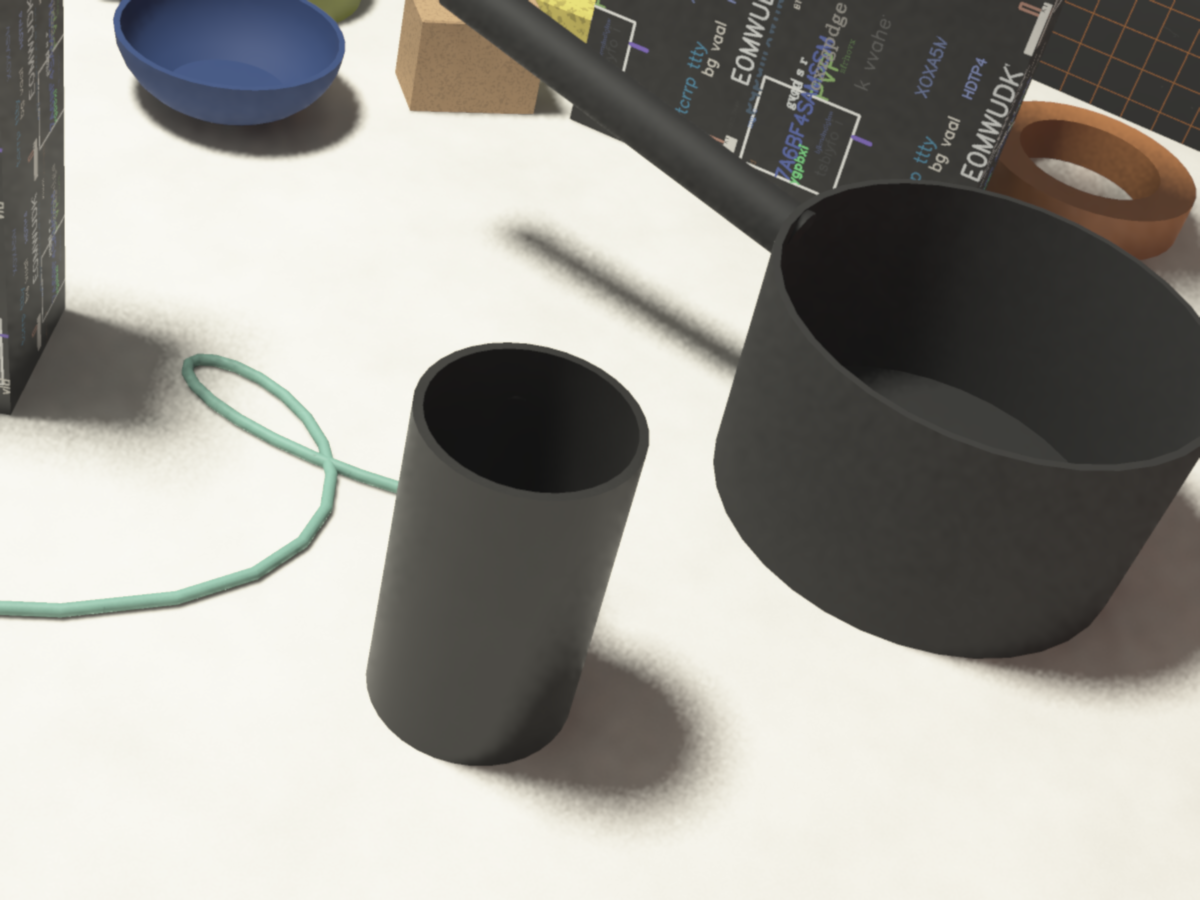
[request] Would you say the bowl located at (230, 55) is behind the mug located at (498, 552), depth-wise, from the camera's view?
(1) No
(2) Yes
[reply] 2
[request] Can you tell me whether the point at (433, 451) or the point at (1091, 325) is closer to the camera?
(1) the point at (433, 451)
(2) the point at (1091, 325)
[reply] 1
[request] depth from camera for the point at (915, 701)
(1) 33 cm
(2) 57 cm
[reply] 2
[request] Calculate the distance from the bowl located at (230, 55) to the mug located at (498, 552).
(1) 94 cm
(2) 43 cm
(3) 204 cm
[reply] 2
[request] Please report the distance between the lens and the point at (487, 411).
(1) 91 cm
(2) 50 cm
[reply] 2
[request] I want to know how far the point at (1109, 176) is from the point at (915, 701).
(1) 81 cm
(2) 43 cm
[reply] 2
